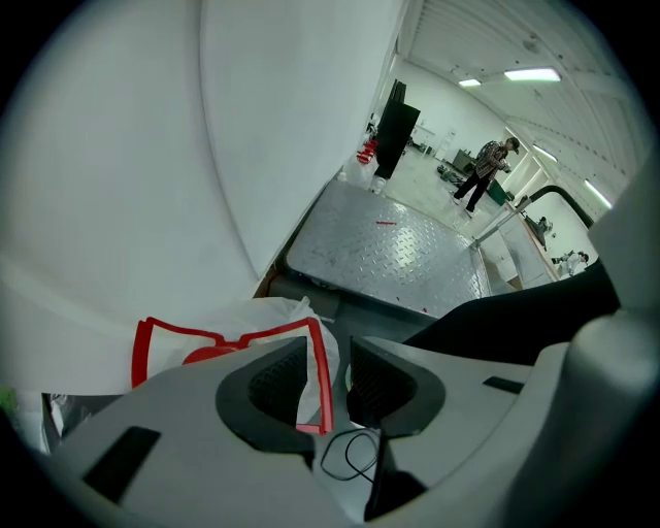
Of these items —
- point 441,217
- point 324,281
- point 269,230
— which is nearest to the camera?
point 269,230

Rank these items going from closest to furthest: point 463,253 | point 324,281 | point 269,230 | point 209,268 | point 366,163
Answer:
point 209,268 < point 269,230 < point 324,281 < point 463,253 < point 366,163

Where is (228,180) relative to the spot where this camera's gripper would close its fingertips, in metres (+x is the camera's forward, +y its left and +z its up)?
(0.121, 0.188, 0.200)

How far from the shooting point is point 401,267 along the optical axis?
62.5cm

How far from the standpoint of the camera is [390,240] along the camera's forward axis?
2.256 feet

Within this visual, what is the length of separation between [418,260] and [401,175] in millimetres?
2536

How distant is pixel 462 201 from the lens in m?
2.64

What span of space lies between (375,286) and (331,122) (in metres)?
0.72

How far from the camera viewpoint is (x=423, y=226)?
808mm

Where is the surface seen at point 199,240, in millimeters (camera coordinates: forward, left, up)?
(224, 227, 39)

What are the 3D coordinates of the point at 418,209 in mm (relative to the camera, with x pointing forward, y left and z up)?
(1884, -1205, 722)

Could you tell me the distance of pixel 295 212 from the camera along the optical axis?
2.031 feet

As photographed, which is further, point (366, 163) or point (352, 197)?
point (366, 163)

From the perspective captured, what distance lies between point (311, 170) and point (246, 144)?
1.382ft

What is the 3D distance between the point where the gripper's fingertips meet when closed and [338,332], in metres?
0.55

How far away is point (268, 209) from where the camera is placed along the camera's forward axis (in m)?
0.42

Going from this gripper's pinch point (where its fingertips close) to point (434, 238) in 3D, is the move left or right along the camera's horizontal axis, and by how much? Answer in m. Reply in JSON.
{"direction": "right", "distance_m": 0.587}

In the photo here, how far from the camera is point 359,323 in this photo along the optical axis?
0.64 m

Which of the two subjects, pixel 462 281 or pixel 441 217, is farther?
pixel 441 217

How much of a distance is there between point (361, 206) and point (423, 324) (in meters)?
0.68

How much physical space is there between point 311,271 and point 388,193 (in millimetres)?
1907

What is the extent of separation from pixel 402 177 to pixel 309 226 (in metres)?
2.61

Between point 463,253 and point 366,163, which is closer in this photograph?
point 463,253

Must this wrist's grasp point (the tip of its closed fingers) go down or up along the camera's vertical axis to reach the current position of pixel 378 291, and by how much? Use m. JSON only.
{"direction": "down", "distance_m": 0.052}

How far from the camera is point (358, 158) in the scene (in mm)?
1138

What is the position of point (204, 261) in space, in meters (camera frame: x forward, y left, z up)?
(0.254, 0.241, 0.003)

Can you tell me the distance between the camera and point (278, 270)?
643 millimetres
